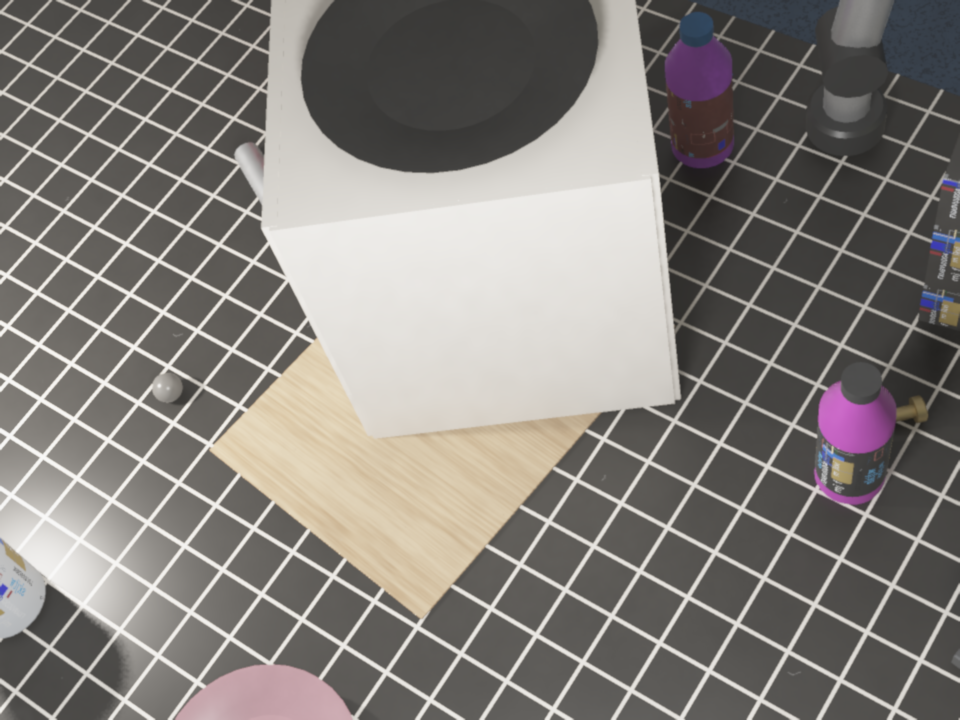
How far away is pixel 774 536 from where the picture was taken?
1201 mm

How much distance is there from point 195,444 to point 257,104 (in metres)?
0.41

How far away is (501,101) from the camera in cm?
105.0

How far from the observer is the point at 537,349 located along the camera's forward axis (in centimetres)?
118.7

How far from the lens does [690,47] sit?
1286 mm

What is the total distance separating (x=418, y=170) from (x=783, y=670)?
0.49 meters

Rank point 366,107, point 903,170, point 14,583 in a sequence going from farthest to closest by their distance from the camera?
point 903,170 > point 14,583 > point 366,107

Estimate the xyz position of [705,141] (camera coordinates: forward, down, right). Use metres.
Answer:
(1.369, -0.209, 0.216)

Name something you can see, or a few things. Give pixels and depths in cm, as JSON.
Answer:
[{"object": "bottle", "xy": [700, 94], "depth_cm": 131.1}, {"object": "ball", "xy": [167, 387], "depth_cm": 134.9}]

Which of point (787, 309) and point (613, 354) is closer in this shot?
point (613, 354)

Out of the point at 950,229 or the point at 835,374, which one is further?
the point at 835,374

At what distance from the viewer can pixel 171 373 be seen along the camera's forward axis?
4.471 feet

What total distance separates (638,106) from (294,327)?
19.26 inches

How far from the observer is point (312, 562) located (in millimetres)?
1261

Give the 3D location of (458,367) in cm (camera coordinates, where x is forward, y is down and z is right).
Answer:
(120.7, 0.6, -1.8)

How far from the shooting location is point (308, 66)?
108.4 cm

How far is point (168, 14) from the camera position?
1.64 meters

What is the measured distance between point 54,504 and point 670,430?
0.57m
